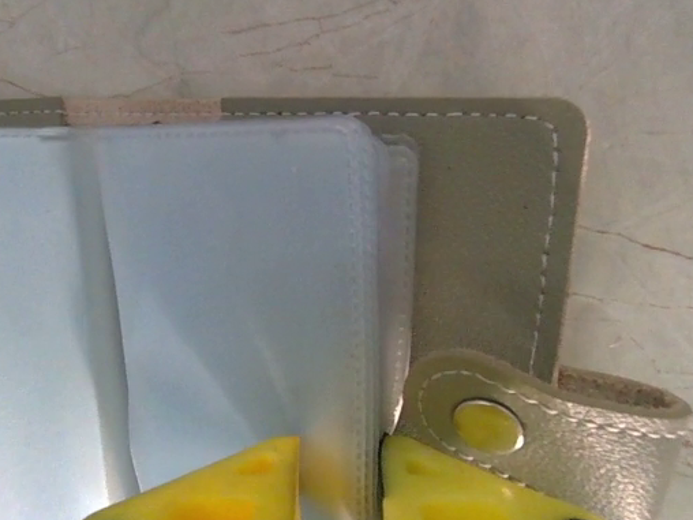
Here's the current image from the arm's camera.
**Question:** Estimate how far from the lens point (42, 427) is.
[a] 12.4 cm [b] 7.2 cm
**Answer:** a

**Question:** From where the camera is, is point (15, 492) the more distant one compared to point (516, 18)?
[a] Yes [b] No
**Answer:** a

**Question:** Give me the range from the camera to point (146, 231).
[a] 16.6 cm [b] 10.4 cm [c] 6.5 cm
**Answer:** b

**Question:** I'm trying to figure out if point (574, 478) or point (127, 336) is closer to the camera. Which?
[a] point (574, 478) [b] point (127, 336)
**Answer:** a

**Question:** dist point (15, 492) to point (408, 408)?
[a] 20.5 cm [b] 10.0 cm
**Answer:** b

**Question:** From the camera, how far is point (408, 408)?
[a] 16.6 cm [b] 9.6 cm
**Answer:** b

